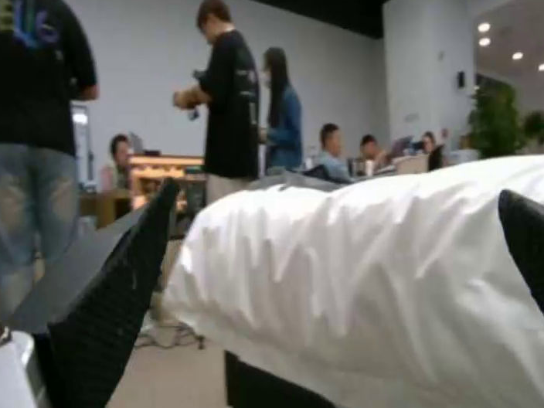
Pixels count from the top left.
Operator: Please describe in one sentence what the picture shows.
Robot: A large, wrinkled white object lies between two dark gripper jaws, with several people standing and sitting in an indoor space behind it.
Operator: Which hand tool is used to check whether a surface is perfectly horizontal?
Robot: A spirit level
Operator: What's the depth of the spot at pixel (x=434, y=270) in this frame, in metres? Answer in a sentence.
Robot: The image puts the spot at pixel (x=434, y=270) at a depth of 0.35 metres.
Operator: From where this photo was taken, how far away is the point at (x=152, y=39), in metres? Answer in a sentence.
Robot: From the lens, the point at (x=152, y=39) is about 4.66 metres away.
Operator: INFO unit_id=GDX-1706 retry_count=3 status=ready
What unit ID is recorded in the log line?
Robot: GDX-1706
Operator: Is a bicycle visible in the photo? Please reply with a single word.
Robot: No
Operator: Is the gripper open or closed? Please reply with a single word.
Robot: Open
